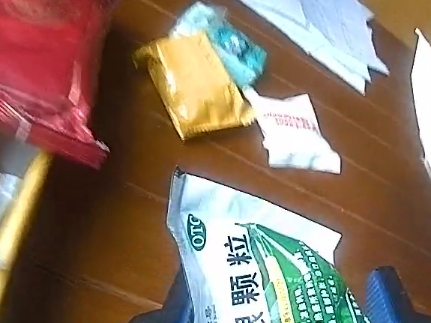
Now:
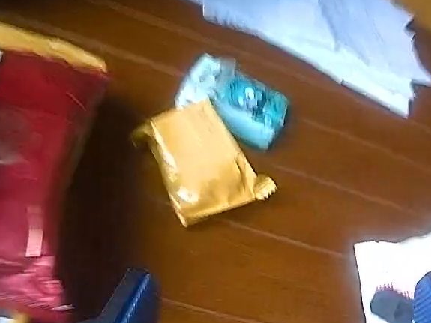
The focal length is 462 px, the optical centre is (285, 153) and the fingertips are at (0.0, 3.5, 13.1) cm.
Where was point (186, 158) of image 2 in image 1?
[185, 78]
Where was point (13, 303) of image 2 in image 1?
[46, 140]
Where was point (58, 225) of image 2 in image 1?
[92, 89]
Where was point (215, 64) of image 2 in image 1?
[208, 10]
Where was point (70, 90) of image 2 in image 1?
out of view
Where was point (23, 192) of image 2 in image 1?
[63, 50]
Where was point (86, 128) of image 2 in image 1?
[106, 27]
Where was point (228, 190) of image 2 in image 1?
[219, 112]
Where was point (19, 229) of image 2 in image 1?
[62, 77]
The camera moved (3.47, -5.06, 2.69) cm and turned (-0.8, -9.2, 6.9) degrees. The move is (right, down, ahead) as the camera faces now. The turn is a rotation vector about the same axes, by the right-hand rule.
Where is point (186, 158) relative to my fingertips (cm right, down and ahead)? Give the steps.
Same point in image 1: (185, 78)
Lens distortion: small
With the camera's turn undone = (185, 78) rotated by (0.8, 9.2, -6.9) degrees = (252, 81)
Disparity in y = 81 - 158 = -77 px
Pixels from centre = 81 - 153 = -72 px
Depth = (focal length * move down - pixels from centre * move ahead) / disparity = (462 * (-5.06) - (-72) * 2.69) / (-77) = (-2337.72 - (-193.68)) / (-77) = -2144.04 / (-77) = 27.8 cm
Right of the camera = (x - centre x) * depth / focal length = (186 - 285) * 27.8 / 462 = -6.0 cm
Down from the camera = (y - centre y) * depth / focal length = (158 - 153) * 27.8 / 462 = 0.3 cm
From the fingertips = (right, down, depth) - fingertips = (-6.0, 0.3, 27.8) - (0.0, 3.5, 13.1) = (-6.0, -3.2, 14.7) cm
Between the fingers? no
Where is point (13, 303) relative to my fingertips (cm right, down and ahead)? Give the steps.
Same point in image 1: (46, 140)
Lens distortion: too large to triangulate
Depth ≈ 13.6 cm
Right of the camera ≈ -9.6 cm
Down from the camera ≈ 5.3 cm
From the fingertips = (right, down, depth) - fingertips = (-9.6, 5.3, 13.6) - (0.0, 3.5, 13.1) = (-9.6, 1.8, 0.5) cm
Between the fingers? no
